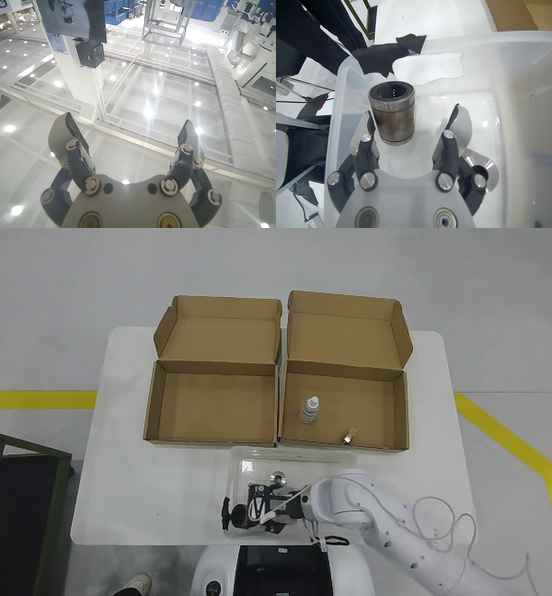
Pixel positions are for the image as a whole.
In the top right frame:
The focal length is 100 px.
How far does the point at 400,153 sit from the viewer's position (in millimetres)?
164

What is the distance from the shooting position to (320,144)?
480 millimetres

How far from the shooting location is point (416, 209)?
0.046m

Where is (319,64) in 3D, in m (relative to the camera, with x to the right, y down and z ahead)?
(-0.948, -0.467, 1.028)

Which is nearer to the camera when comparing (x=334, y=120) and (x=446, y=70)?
(x=334, y=120)

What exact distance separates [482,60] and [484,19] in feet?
0.539

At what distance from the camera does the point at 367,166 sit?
6.6 centimetres

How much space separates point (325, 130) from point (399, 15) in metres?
0.655

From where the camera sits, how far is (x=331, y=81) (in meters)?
0.955

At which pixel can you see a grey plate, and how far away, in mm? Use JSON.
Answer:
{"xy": [405, 194], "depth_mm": 52}

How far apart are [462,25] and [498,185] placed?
267 mm

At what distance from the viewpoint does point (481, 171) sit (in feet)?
0.308

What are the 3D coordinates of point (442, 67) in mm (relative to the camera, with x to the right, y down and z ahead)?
(56, -72, 174)

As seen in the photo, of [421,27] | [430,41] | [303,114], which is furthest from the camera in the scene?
[303,114]

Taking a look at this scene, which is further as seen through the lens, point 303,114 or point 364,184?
point 303,114

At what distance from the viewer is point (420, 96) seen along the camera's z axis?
17.3 cm

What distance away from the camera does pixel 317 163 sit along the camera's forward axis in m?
0.476

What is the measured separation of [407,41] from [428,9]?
0.702ft
